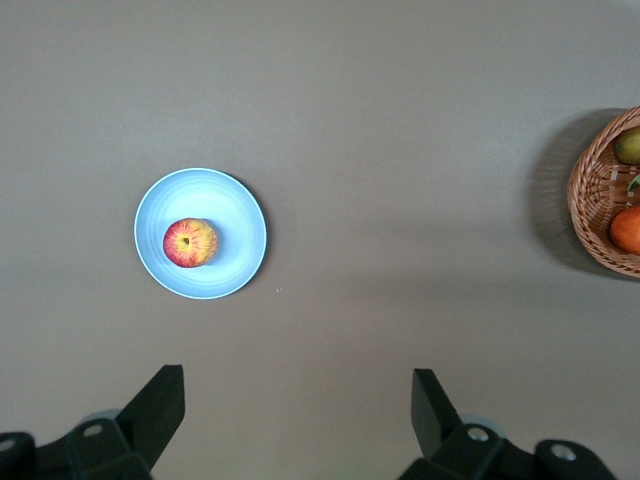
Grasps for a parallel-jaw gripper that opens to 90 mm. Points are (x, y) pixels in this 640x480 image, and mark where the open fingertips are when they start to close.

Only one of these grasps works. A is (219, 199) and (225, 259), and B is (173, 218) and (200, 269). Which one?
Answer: B

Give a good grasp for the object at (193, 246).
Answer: [[180, 213], [209, 267]]

